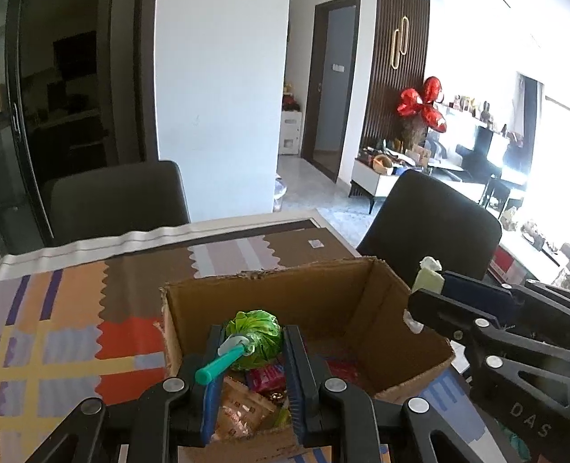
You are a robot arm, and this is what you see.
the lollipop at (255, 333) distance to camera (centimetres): 10.4
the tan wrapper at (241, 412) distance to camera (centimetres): 22.5
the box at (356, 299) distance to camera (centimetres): 33.4
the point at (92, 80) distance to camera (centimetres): 232.0
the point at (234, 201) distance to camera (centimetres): 148.1
